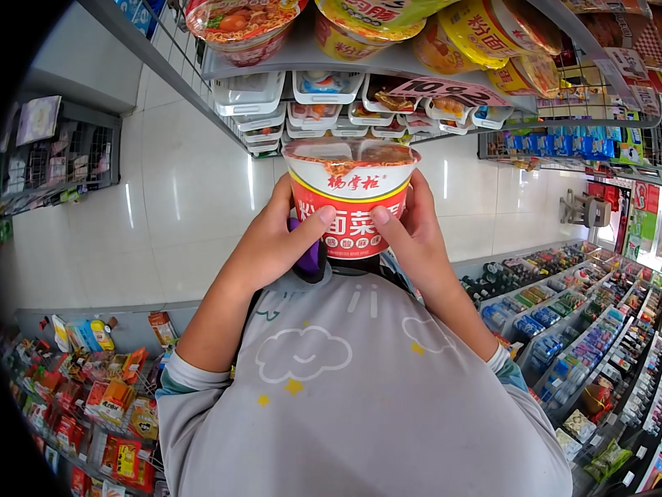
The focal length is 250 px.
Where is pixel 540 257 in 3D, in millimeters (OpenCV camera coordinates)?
(1861, 81, 1702)

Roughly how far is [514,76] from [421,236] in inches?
15.36

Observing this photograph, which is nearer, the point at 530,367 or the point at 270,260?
the point at 270,260

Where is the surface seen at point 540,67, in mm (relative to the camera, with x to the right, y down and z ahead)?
(372, -351, 257)

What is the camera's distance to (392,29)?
210 mm

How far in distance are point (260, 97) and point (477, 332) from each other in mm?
561

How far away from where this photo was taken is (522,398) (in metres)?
0.216

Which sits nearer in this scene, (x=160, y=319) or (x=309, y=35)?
(x=309, y=35)

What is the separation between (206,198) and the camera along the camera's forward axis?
132.9cm

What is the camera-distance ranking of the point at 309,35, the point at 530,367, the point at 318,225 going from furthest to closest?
the point at 530,367 → the point at 309,35 → the point at 318,225

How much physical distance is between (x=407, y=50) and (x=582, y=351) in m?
1.425

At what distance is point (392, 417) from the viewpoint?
16.0 cm

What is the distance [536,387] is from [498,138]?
158.8 centimetres

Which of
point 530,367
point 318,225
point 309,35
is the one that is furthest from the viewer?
point 530,367

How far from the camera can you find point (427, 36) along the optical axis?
0.264 meters

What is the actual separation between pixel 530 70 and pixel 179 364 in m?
0.715

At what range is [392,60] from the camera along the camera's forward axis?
12.57 inches

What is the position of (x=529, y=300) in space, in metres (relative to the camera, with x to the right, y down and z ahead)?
(1.218, 0.331, 1.204)

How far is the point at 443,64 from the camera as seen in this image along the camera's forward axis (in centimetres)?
29.4

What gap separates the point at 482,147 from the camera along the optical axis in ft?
4.869

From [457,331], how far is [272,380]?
224 mm

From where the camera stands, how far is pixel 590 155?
0.648 m
